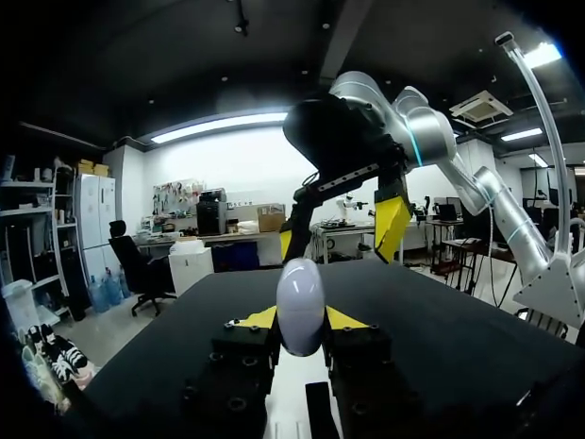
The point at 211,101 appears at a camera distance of 107 in.
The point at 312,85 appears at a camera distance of 108 in.
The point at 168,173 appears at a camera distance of 123 in.
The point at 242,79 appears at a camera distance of 98 in.
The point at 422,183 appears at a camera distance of 125 in.
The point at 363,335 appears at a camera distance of 3 in.
